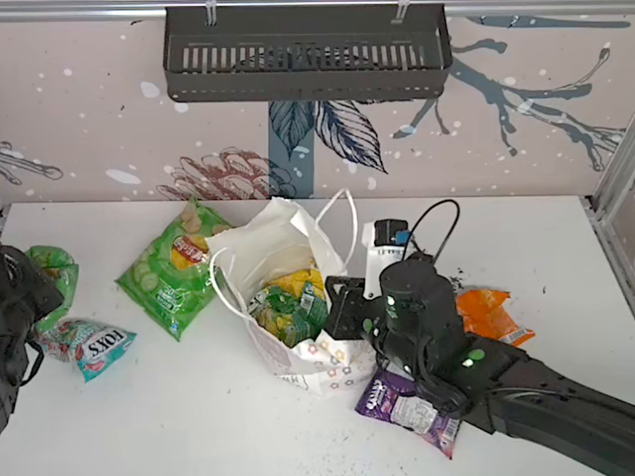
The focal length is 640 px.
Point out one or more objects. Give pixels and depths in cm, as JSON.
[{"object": "black hanging wire basket", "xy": [210, 57], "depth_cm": 94.8}]
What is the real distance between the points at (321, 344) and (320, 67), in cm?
49.4
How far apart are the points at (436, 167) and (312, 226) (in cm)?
48.0
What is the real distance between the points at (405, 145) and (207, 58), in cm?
42.2
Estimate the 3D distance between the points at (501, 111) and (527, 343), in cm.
41.5
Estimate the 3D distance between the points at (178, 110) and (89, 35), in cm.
18.8
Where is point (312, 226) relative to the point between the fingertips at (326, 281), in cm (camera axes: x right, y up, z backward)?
-1.8, 7.1, -0.3
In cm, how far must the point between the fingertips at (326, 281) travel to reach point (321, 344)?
8.2
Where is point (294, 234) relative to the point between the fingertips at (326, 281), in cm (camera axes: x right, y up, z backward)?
-4.0, 6.2, -4.3
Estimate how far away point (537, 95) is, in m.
1.101
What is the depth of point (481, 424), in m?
0.599
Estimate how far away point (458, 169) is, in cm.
121.6
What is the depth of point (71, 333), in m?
0.960
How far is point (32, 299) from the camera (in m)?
0.752
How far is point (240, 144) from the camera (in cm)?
117.8
